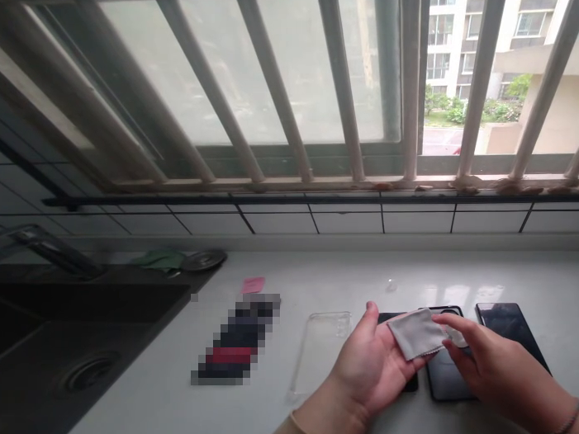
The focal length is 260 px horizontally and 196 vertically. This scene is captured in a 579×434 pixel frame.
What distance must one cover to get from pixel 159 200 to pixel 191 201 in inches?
2.74

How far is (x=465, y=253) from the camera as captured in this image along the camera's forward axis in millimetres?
485

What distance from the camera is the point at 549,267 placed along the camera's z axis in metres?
0.377

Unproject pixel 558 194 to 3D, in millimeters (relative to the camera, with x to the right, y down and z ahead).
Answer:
(484, -62, 356)

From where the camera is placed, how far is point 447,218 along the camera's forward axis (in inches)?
19.11

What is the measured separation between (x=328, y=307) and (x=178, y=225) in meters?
0.448

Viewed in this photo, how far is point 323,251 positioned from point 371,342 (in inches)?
14.60

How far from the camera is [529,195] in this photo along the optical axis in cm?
38.0

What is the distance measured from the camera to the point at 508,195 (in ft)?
1.300

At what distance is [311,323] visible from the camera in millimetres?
463

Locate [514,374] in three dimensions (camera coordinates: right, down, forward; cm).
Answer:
(22.1, 21.8, 20.1)

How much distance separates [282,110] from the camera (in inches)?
18.41

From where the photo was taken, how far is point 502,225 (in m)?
0.446

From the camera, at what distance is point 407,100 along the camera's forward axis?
0.382m

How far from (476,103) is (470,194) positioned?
0.661 feet

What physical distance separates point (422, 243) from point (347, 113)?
371 mm

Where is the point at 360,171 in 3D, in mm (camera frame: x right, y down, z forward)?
(131, -116, 498)
